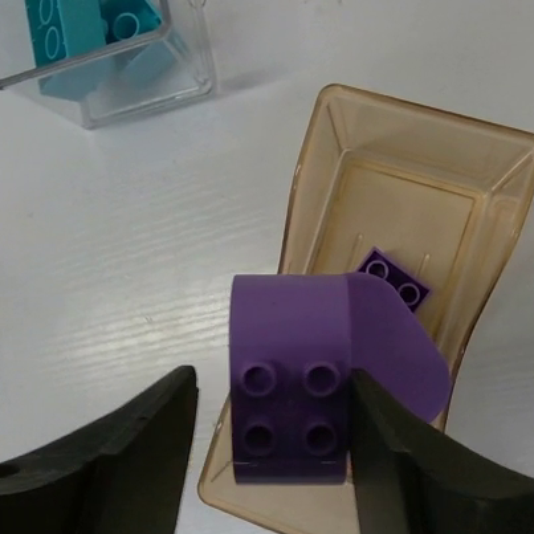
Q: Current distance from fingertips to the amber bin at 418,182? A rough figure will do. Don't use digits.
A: one hundred thirty-six millimetres
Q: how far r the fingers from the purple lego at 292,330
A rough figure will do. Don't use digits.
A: twenty-one millimetres
